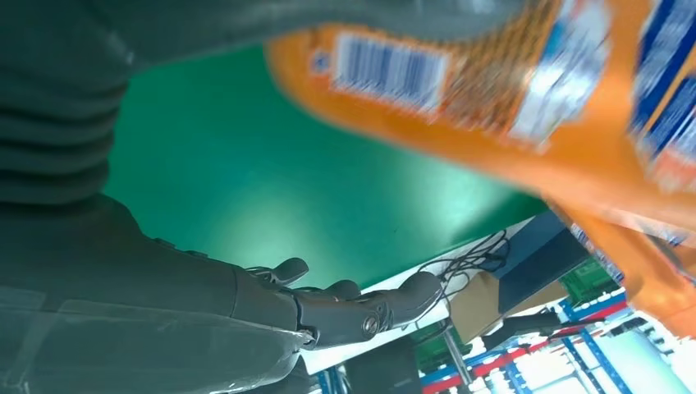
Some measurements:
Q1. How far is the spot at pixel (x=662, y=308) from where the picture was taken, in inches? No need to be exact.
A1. 18 in

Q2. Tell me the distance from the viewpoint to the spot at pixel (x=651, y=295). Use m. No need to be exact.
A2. 0.46 m

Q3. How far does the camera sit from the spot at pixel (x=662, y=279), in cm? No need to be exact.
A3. 46 cm

